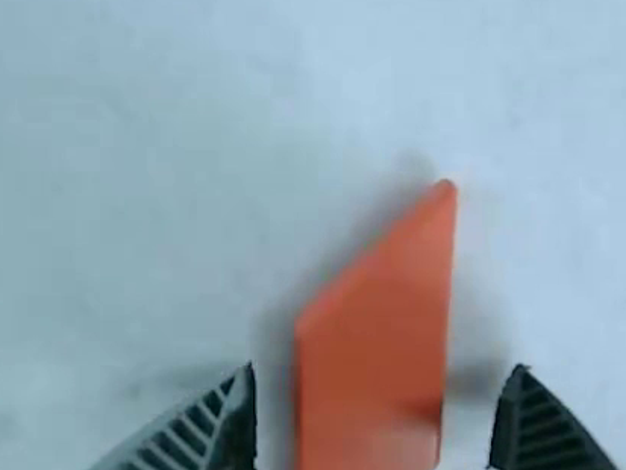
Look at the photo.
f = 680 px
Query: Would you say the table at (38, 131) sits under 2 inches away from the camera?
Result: No.
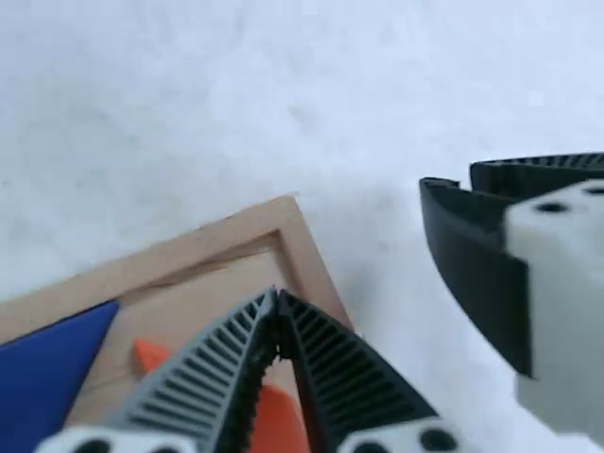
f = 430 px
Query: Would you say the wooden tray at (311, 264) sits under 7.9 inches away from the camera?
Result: Yes.
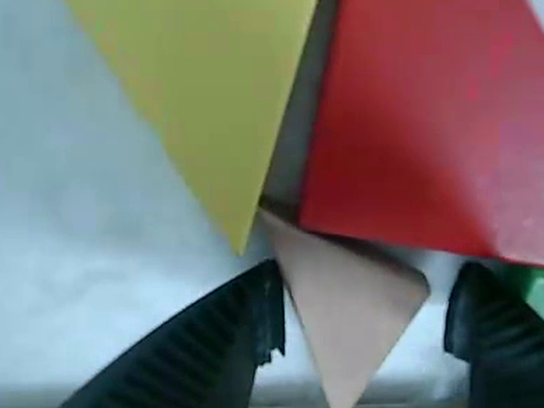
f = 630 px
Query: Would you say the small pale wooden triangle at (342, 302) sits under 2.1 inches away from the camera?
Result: No.
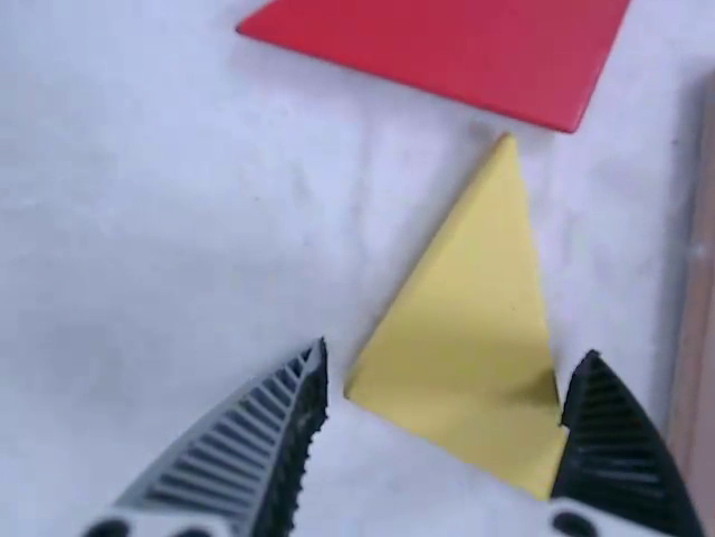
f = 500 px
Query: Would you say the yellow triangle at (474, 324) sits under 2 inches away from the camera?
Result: No.
